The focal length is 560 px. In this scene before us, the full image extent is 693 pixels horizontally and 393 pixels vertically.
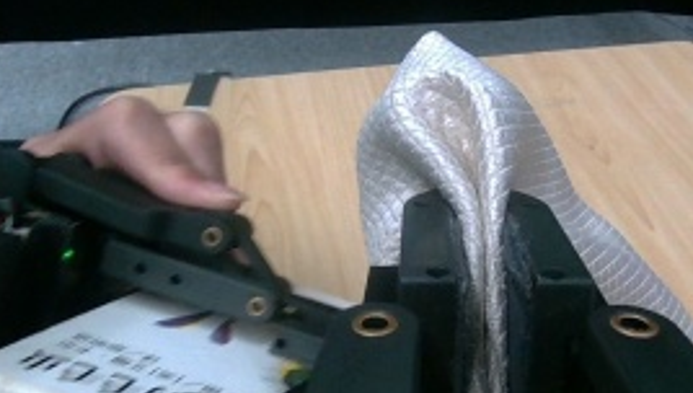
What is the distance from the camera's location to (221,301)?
188mm

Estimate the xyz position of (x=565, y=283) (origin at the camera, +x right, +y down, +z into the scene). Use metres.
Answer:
(0.029, 0.012, 0.071)

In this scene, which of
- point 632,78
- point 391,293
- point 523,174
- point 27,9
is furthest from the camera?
point 27,9

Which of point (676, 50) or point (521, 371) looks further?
point (676, 50)

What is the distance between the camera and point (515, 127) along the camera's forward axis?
4.53 inches

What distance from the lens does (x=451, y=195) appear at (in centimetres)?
10.4

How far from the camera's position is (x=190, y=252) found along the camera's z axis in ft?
0.62

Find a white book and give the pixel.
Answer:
(115, 389)

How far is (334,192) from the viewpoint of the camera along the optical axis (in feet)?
1.40

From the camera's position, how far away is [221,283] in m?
0.19

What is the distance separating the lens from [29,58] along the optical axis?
1.55 metres

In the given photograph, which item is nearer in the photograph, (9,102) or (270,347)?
(270,347)

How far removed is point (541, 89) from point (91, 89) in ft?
4.10

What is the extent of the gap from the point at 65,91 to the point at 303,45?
1.944 feet

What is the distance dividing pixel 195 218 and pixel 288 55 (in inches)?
54.93

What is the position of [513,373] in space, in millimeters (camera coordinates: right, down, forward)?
(25, 26, 80)

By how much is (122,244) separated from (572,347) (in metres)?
0.15

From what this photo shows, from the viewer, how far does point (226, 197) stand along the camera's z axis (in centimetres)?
20.1
